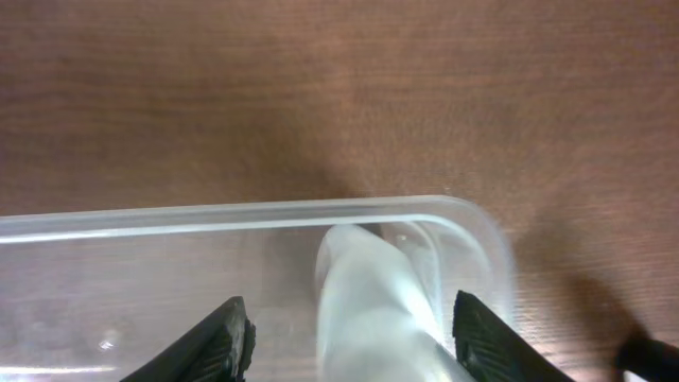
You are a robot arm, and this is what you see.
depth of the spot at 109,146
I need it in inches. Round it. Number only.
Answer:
7
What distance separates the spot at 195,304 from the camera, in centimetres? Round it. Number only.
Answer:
18
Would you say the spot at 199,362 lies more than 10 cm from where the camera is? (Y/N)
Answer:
N
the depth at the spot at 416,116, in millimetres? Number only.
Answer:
188
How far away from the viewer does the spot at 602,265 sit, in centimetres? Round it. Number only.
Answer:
20
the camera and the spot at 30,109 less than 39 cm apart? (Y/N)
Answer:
Y
